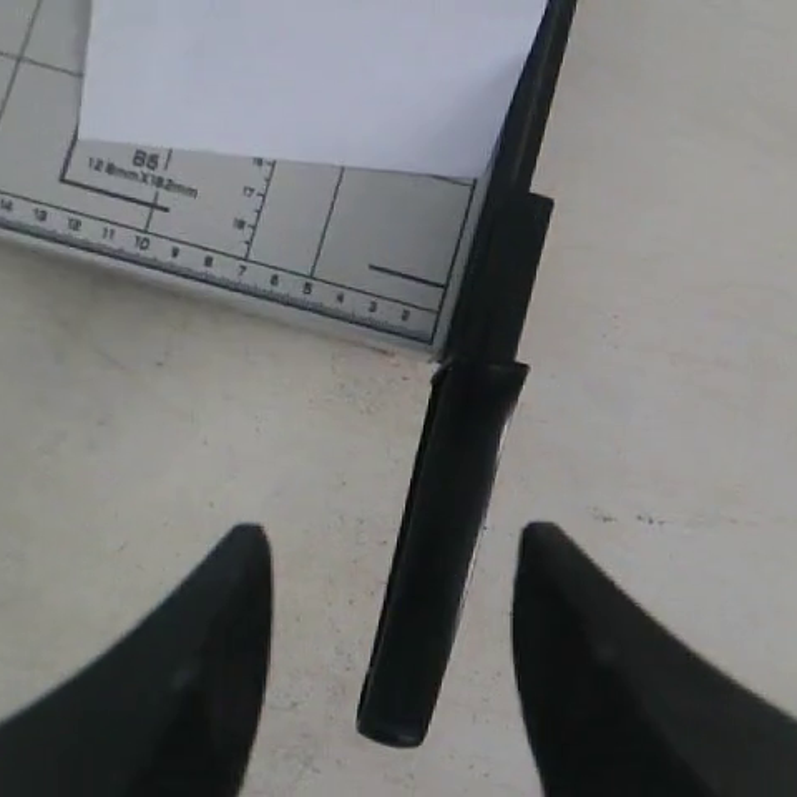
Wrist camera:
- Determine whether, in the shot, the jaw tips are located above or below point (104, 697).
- Above
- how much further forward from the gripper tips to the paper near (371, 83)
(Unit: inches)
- 6.4 inches
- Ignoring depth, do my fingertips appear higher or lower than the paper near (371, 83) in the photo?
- Lower
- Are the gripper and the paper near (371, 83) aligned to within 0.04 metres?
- Nope
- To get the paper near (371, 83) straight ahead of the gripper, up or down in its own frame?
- Up
